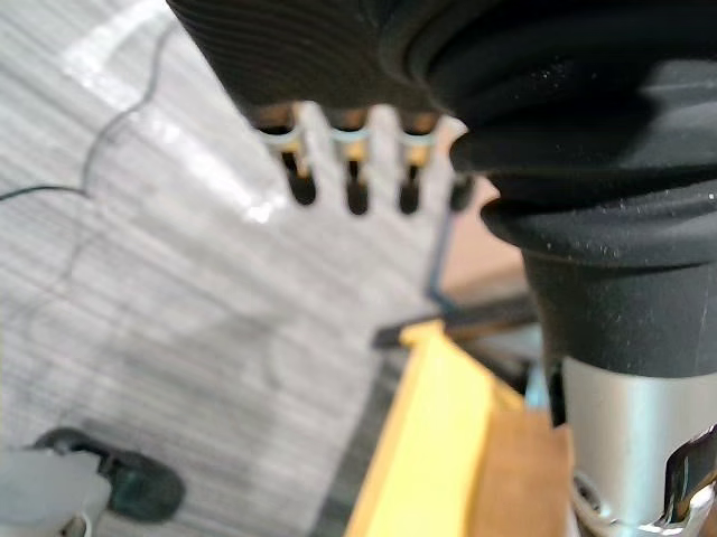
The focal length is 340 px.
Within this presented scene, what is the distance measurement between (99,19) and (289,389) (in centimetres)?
71.1

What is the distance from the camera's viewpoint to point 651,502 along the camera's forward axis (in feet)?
0.358

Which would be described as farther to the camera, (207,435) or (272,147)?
(207,435)

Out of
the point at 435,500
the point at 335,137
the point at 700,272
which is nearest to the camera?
the point at 700,272

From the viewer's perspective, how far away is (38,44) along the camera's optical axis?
0.506 metres

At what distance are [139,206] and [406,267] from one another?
21.72 inches

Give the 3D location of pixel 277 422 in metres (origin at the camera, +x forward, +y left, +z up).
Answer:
(0.592, 0.161, -0.247)

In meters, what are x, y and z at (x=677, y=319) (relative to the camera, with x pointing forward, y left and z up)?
(0.063, -0.057, -0.007)

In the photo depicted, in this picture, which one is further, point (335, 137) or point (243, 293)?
point (243, 293)

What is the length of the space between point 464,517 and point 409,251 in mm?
559

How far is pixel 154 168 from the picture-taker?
57.1 cm

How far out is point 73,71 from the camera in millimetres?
530

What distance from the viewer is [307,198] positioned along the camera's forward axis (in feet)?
0.558

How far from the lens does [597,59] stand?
0.048 m

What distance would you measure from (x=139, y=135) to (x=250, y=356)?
0.416 m

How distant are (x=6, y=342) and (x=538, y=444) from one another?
706 mm

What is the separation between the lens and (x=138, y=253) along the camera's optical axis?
532 mm

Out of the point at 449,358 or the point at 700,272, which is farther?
the point at 449,358

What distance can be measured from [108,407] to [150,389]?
53 mm

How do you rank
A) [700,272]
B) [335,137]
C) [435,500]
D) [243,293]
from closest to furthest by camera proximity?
[700,272] < [335,137] < [435,500] < [243,293]

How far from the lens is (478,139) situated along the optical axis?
6.7 centimetres

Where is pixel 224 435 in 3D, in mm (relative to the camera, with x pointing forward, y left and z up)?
(542, 231, -247)

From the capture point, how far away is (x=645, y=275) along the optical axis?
0.061m
